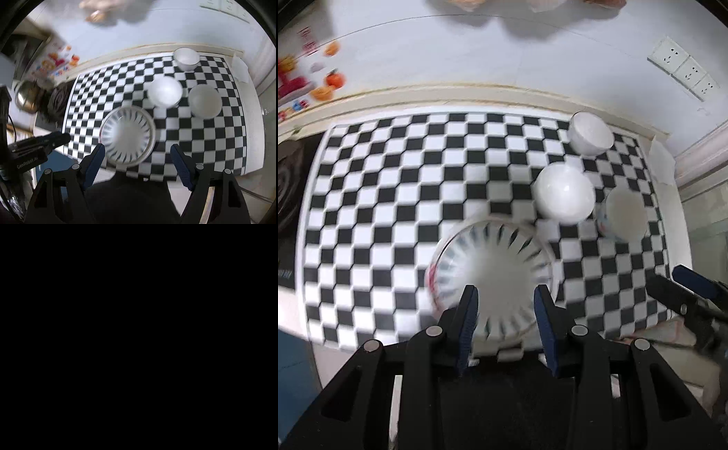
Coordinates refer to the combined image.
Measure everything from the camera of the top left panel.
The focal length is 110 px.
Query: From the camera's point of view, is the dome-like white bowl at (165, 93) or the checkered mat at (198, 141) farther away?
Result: The dome-like white bowl sits farther back.
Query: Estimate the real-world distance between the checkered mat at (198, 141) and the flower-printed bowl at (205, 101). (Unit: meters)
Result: Approximately 0.13 m.
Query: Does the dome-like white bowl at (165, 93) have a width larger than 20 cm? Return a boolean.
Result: false
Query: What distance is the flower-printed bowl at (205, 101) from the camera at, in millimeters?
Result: About 293 mm from the camera.
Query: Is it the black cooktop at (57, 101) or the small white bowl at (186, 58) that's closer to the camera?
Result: Closer: the small white bowl
